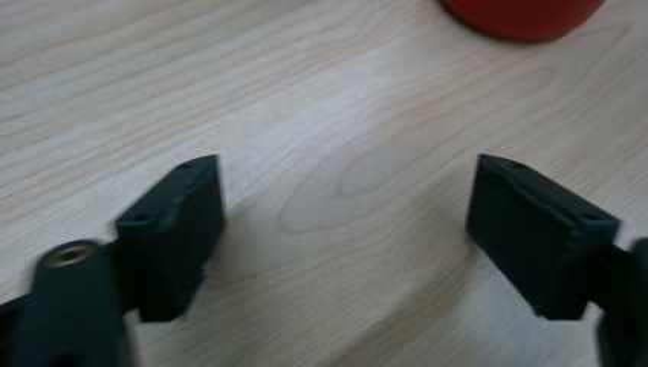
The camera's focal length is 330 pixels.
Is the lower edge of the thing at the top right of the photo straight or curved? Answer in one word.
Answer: Curved
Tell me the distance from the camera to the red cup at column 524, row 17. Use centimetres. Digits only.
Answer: 13.3
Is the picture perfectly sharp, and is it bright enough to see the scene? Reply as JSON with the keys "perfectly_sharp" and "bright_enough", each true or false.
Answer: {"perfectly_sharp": false, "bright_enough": true}
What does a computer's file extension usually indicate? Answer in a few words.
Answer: The type of file
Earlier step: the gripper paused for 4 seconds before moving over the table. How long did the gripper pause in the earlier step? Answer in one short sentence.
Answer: It paused for 4 seconds.
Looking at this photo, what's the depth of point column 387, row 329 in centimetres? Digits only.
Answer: 10.4
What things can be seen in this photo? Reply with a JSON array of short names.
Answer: ["black gripper fingers", "pale wood-grain surface", "red rounded object"]
